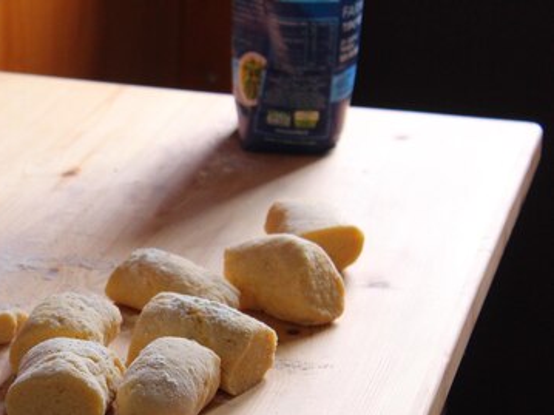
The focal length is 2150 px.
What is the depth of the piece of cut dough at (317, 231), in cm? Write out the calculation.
Opposite edges: (270, 206), (362, 253)
Actual size ≈ 8.6 cm
Size in pixels = √((362 - 270)² + (253 - 206)²) = 103 px
Depth = focal length × actual size / size in pixels = 2150 × 8.6 / 103 = 179.5 cm
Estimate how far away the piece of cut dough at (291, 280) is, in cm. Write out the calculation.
Opposite edges: (225, 278), (343, 278)
Actual size ≈ 9.3 cm
Size in pixels = 343 - 225 = 118 px
Depth = focal length × actual size / size in pixels = 2150 × 9.3 / 118 = 169.4 cm
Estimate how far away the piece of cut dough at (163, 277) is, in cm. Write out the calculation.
Opposite edges: (104, 292), (235, 288)
Actual size ≈ 10.4 cm
Size in pixels = √((235 - 104)² + (292 - 288)²) = 131 px
Depth = focal length × actual size / size in pixels = 2150 × 10.4 / 131 = 170.7 cm
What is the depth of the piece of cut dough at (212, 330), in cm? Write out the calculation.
Opposite edges: (135, 322), (272, 364)
Actual size ≈ 10.7 cm
Size in pixels = √((272 - 135)² + (364 - 322)²) = 143 px
Depth = focal length × actual size / size in pixels = 2150 × 10.7 / 143 = 160.9 cm
